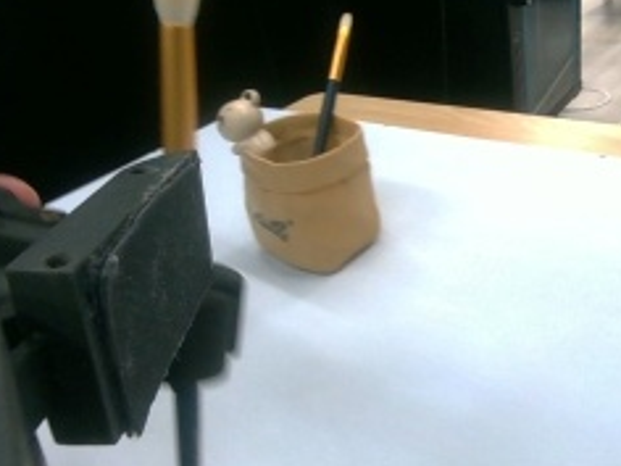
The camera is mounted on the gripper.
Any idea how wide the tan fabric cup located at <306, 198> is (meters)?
0.078 meters

